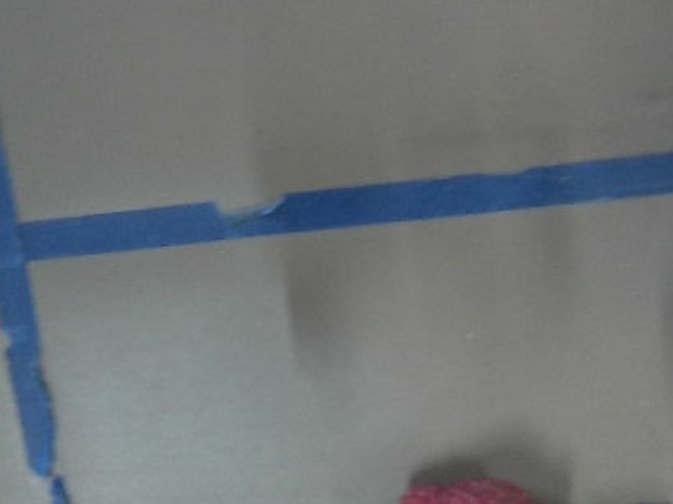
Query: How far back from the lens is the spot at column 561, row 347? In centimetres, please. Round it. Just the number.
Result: 19
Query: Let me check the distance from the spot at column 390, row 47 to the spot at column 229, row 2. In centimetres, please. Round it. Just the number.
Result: 4
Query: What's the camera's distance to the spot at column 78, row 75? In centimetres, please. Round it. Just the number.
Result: 18
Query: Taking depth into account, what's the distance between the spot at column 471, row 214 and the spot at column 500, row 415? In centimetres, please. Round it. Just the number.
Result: 5
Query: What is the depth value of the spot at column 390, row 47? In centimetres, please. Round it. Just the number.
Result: 17
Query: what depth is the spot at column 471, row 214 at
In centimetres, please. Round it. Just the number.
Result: 18
